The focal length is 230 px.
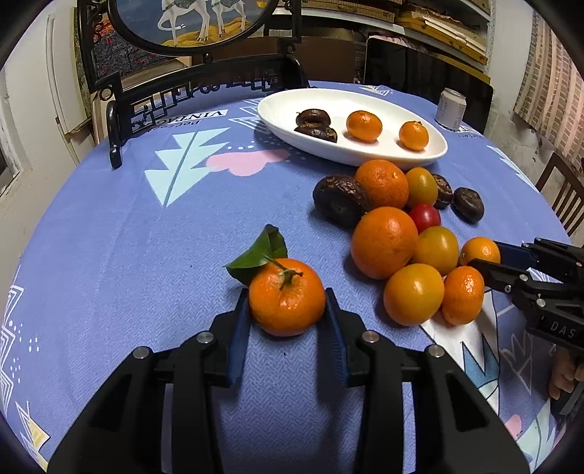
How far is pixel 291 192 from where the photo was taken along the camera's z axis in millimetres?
192

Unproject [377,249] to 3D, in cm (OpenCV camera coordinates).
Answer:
(4.8, 0.6, 11.7)

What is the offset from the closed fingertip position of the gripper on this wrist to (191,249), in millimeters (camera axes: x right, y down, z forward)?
(-71, -27, 21)

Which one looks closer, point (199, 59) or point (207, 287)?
point (207, 287)

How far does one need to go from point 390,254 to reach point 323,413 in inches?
3.67

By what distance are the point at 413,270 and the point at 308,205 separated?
10.0cm

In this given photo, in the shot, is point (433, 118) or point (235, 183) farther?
point (433, 118)

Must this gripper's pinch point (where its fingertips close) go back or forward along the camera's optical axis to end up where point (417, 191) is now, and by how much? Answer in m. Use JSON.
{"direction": "forward", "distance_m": 0.031}

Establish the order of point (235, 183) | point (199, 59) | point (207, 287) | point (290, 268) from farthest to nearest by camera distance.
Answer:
point (199, 59) > point (235, 183) > point (207, 287) > point (290, 268)

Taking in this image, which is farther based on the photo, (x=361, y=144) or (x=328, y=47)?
(x=328, y=47)

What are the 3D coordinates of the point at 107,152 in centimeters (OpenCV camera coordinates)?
(-31.3, -14.7, 26.9)

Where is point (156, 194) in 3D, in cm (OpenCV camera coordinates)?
(-13.1, -4.3, 19.0)

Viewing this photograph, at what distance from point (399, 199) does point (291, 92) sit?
26.9 cm

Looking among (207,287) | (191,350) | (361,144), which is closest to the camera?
(191,350)

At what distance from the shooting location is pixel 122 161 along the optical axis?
242mm

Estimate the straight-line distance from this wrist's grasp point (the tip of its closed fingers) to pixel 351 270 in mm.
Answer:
45

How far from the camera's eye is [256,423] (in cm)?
8.3

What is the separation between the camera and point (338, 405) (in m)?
0.090

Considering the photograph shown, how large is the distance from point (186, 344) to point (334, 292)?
92 millimetres

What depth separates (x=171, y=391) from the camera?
0.090m

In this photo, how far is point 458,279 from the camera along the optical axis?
0.105 meters

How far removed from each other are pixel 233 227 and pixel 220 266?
3.5 centimetres

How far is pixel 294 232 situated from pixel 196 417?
13.6cm

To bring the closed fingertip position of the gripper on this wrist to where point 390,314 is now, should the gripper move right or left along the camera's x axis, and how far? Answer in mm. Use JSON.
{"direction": "right", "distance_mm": 57}

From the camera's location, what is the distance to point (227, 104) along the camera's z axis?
14.35 inches

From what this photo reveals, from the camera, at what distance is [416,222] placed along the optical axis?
0.150m

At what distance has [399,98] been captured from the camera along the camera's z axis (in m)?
0.456
